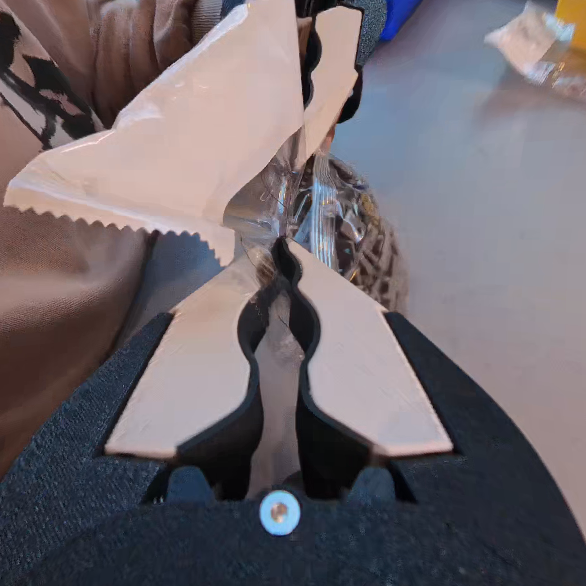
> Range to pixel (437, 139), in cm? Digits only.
30.1
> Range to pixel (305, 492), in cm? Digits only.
17.0
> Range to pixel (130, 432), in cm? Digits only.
6.7
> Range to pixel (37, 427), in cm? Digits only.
19.9
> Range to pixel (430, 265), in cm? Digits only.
22.9
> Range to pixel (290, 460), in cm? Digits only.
18.0
